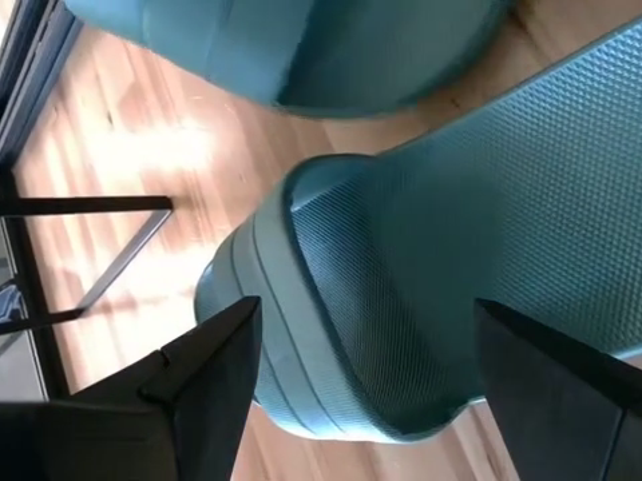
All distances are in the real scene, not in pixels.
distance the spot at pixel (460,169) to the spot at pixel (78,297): 15.9 in
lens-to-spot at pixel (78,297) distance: 16.5 in
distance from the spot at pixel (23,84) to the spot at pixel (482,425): 19.1 in
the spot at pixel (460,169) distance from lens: 5.3 in
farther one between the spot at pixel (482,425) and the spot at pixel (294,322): The spot at pixel (482,425)
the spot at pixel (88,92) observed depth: 14.5 in
